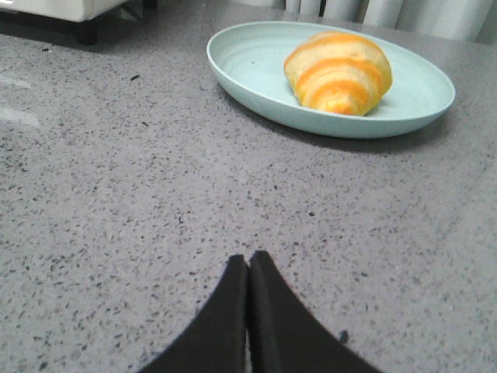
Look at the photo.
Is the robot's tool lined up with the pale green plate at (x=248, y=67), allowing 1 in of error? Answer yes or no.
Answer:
no
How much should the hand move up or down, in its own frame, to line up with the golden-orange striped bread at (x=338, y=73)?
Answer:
0.045 m up
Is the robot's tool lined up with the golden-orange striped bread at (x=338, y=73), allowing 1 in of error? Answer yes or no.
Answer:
no
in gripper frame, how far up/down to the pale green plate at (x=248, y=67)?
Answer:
0.043 m up
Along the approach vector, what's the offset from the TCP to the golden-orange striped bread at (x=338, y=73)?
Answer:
0.181 m
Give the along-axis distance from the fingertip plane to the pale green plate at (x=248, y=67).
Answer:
0.268 m
